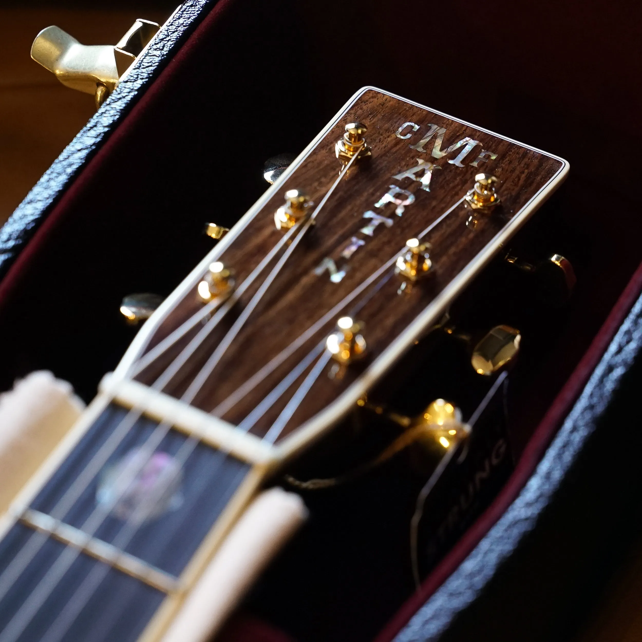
- What depth would a depth sensor at the camera report for the gold tuner button at pixel [443, 424]? In cm, please. Return JSON.
- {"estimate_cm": 32.3}
- From the acoustic guitar headstock at pixel [339, 267], how far is the fret wire at pixel [101, 551]? In cm, please. Return JSON.
- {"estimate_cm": 11.5}
- When you look at this photo, can you tell me which of the two, the fret wire at pixel [101, 551] or the acoustic guitar headstock, is positioned farther away from the camera that took it? Return JSON.
- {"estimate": "acoustic guitar headstock"}
- Please tell me the depth of pixel [439, 307] as seen from the camera. In cm, please. Return JSON.
- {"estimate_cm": 33.2}
- What's the distance to pixel [5, 409] from the camera position? In cm, please. Return JSON.
- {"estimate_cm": 31.1}
- What's the distance from my viewpoint to pixel [579, 12]? In cm, please. Return JSON.
- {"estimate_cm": 42.2}
- Camera distance of pixel [20, 304]? In cm, please. Return JSON.
- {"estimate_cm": 36.6}
